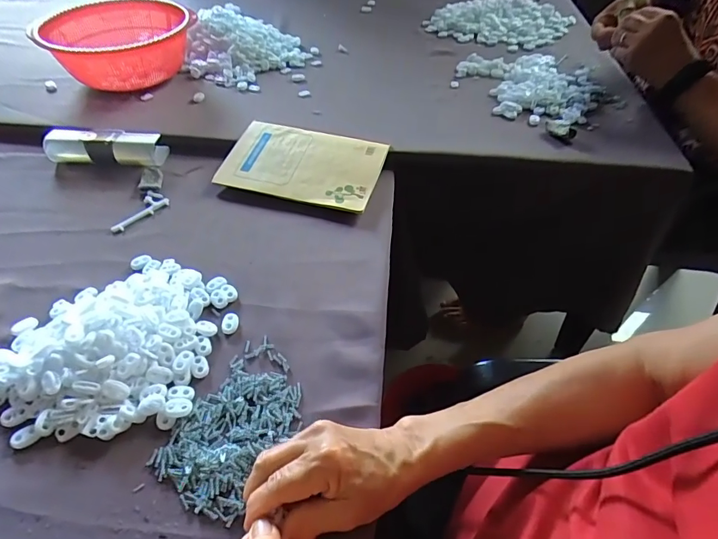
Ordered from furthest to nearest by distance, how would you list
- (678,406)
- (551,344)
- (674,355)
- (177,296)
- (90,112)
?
(551,344) → (90,112) → (177,296) → (674,355) → (678,406)

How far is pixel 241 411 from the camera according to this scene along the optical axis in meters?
0.371

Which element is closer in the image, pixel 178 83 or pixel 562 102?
pixel 562 102

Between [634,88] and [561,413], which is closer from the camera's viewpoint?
[561,413]

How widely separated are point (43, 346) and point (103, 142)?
1.117ft

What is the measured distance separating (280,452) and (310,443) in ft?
0.076

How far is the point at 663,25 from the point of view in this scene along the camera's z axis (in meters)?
0.644

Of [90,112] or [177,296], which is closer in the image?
[177,296]

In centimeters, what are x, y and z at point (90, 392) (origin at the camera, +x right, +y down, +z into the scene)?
(-22.9, 10.5, 37.1)

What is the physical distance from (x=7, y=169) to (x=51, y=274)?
0.851ft

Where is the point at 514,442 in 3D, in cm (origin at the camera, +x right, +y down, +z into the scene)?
(11.7, 13.0, 32.8)

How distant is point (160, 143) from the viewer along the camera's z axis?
641 millimetres

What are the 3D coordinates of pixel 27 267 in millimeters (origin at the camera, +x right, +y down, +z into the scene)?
(-373, -2, 491)

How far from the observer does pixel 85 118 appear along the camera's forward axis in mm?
708

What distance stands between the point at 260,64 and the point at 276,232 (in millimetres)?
442

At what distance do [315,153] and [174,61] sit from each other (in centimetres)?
38.5

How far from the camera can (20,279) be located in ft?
1.574

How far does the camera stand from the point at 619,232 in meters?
0.760

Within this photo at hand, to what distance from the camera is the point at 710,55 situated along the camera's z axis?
685 mm

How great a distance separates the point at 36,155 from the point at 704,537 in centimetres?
81.9

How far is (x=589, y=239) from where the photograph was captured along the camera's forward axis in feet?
2.555

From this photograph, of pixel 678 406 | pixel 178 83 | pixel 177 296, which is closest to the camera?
pixel 678 406

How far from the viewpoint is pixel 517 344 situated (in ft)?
3.451
